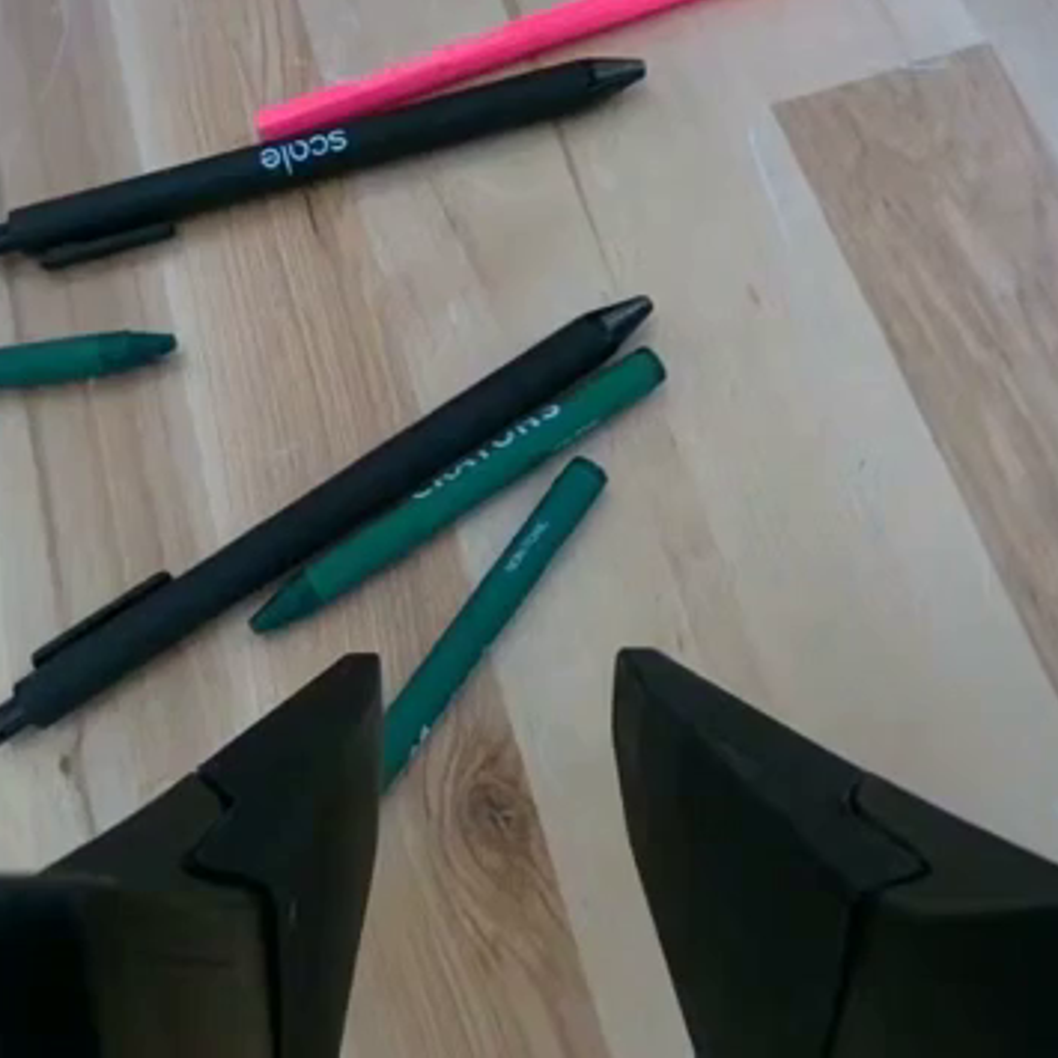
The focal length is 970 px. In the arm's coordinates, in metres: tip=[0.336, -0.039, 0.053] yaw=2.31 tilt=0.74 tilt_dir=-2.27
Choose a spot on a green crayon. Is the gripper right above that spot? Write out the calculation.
Green crayon: pixel (484, 618)
Spot straight below the gripper: (519, 773)
Gap right in the image ≈ -0.005 m
Gap up in the image ≈ 0.025 m
Image right, in the arm's axes = (cos(yaw), sin(yaw)) = (cos(2.31), sin(2.31)) = (-0.674, 0.739)
Image up, in the arm's axes = (-sin(yaw), cos(yaw)) = (-0.739, -0.674)
Move = gap right * image right + gap up * image up = -0.005 * (-0.674, 0.739) + 0.025 * (-0.739, -0.674) = (-0.015, -0.021) m
New position = tip + move = (0.336, -0.039) + (-0.015, -0.021) = (0.321, -0.060) m
Length of the move = sqrt((-0.015)^2 + (-0.021)^2) = 0.026 m
Lined up (within 0.02 m)? 0.026 >= 0.02, so no
